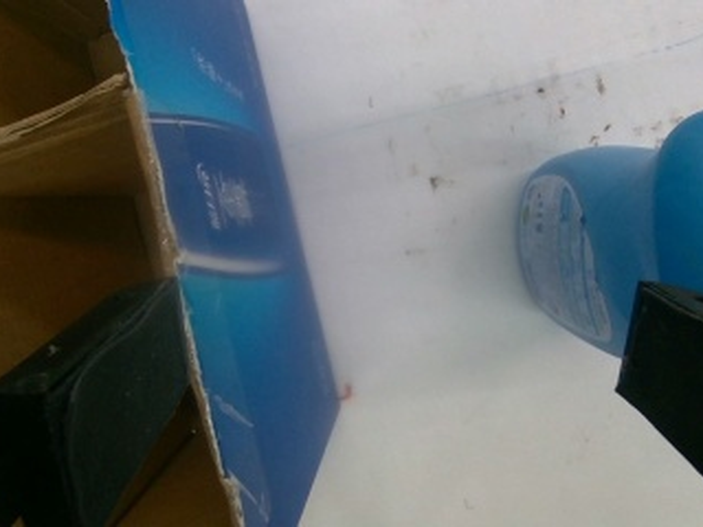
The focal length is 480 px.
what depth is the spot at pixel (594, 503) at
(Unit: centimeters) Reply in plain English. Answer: Relative to the camera, the spot at pixel (594, 503) sits at a depth of 28.6cm.
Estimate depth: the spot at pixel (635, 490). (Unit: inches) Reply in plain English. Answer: The spot at pixel (635, 490) lies at roughly 11.1in from the camera.
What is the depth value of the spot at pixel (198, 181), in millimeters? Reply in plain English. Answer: From where the picture was taken, the spot at pixel (198, 181) is about 148mm away.
